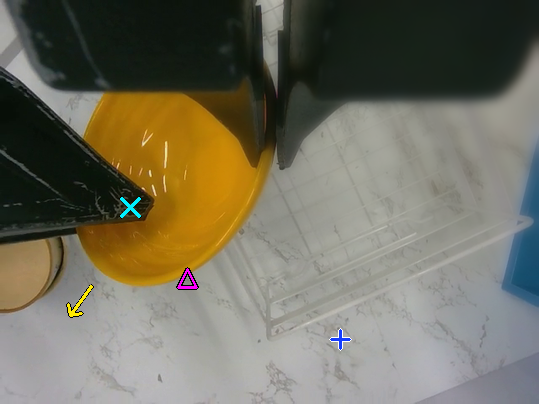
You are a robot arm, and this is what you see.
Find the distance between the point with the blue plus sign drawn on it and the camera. 43.5 cm
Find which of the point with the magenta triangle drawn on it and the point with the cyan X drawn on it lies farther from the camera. the point with the magenta triangle drawn on it
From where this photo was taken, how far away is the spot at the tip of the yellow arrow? 42.4 cm
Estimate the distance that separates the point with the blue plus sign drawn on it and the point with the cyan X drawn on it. 36.7 cm
